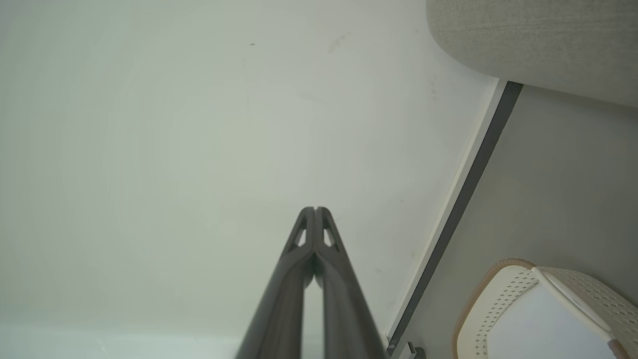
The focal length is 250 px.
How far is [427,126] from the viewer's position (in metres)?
0.564

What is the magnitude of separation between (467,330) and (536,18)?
52.2 centimetres

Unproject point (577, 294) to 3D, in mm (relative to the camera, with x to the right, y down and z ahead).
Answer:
(332, 121, 287)

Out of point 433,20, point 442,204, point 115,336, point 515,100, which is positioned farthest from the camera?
point 115,336

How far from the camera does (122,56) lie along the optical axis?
46.4cm

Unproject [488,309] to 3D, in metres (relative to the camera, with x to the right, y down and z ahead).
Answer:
(0.327, 0.209, 0.448)

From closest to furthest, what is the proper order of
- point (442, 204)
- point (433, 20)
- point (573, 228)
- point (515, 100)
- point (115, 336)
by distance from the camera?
point (433, 20)
point (573, 228)
point (515, 100)
point (442, 204)
point (115, 336)

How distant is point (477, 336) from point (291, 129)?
0.591 meters

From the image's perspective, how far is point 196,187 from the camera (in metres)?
0.621

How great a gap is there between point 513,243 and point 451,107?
1.122 ft

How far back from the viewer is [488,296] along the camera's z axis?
431mm

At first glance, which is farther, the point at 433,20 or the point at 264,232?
the point at 264,232

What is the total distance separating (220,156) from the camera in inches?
22.97

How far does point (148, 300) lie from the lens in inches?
32.34

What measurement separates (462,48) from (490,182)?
44.5cm

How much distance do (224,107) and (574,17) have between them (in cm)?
54.1

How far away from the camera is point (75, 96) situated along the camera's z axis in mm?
491

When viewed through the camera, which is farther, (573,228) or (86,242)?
(86,242)

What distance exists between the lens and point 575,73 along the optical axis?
0.186 m

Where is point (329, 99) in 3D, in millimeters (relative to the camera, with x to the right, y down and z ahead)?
(27, -217, 526)

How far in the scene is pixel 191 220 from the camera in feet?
2.199

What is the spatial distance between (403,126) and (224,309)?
0.838 m

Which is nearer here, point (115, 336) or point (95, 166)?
point (95, 166)
